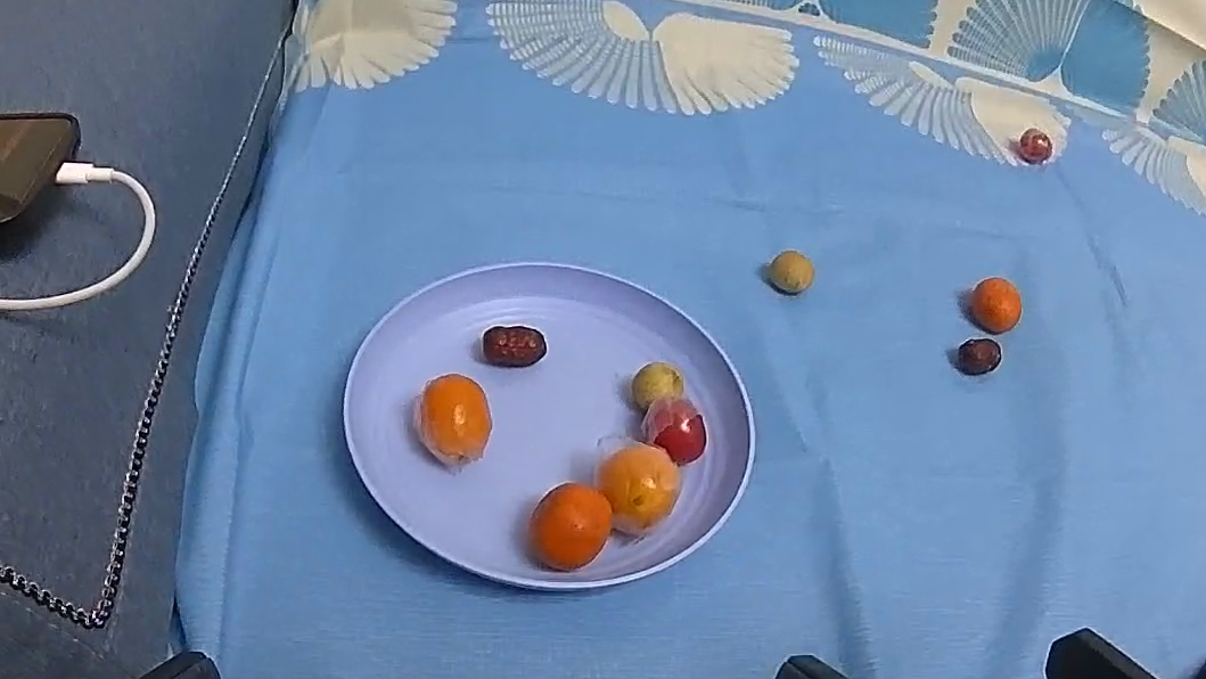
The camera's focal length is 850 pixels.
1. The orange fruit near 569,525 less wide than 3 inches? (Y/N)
Y.
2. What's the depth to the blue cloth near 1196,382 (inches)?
That's 19.0 inches.
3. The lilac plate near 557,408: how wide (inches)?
Approximately 7.9 inches.
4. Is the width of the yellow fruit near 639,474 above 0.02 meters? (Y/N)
Y.
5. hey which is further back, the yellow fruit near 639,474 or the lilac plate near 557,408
The lilac plate is deeper.
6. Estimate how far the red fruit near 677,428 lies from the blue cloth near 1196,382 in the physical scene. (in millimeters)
I'd say 452 millimeters.
